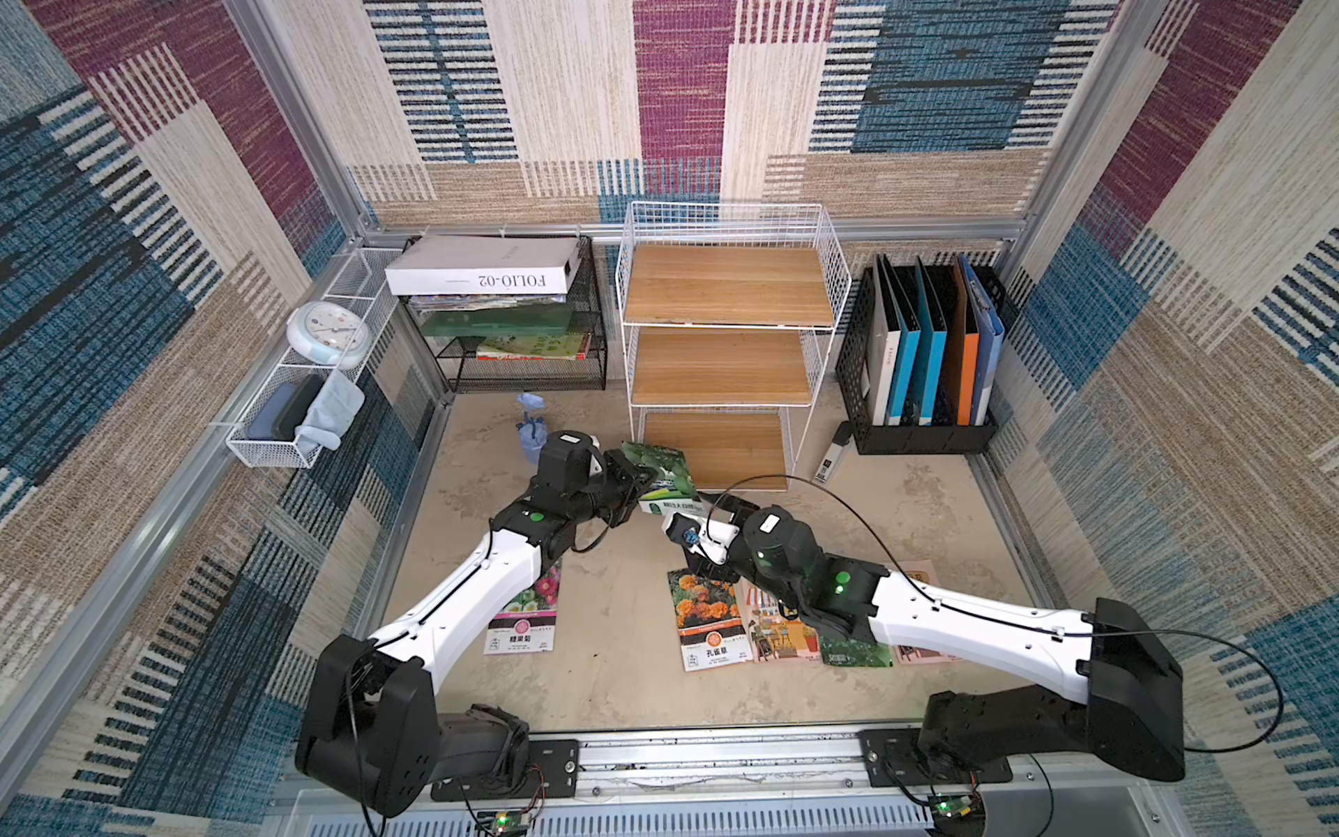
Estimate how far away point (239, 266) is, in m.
0.70
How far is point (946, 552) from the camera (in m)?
0.96
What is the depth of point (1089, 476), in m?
0.85
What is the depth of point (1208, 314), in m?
0.65
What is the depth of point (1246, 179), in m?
0.61
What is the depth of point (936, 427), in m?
1.05
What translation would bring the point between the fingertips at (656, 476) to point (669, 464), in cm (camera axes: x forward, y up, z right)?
2.6, 1.6, 1.9
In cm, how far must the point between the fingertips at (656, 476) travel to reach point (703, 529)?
21.9
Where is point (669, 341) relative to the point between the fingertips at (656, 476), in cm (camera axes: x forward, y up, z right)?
14.2, 23.5, 1.8
